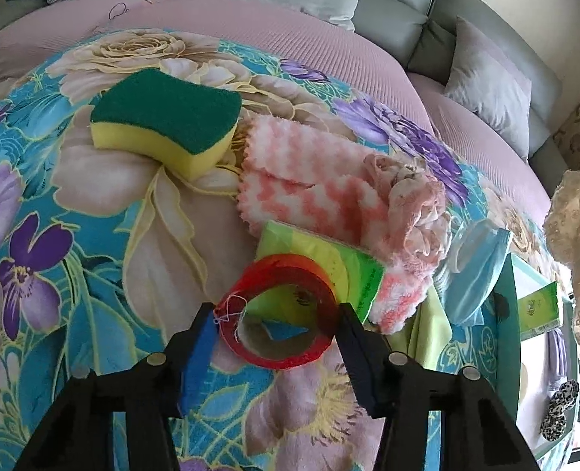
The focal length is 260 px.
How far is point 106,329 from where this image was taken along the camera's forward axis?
10.1cm

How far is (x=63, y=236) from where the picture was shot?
0.111m

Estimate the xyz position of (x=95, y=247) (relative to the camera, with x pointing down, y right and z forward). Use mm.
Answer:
(6, -108, 118)

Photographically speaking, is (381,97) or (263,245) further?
(381,97)

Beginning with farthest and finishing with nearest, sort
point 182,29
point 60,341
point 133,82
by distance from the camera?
point 182,29 > point 133,82 > point 60,341

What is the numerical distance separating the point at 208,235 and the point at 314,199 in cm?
6.5

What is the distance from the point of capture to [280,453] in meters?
0.099

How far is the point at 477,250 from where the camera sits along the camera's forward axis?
0.167 meters

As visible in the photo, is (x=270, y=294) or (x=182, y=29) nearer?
(x=270, y=294)

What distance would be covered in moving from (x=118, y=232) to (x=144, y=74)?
12.4 cm

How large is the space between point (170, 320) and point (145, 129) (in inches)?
4.42

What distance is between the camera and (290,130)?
0.191 meters

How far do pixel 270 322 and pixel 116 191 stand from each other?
0.124m

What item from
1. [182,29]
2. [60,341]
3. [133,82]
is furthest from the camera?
[182,29]

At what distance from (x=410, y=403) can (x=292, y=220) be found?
0.106 m

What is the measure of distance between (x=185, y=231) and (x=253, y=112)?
131 mm

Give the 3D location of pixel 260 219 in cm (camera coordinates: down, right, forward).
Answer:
(-0.9, -1.6, 14.1)

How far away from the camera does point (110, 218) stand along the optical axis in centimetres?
13.0

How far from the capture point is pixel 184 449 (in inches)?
3.36

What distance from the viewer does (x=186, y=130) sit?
141 millimetres

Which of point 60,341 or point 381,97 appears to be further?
point 381,97

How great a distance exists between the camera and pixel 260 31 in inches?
14.28

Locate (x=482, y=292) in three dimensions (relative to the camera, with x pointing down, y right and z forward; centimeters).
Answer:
(4.2, 14.7, 15.8)
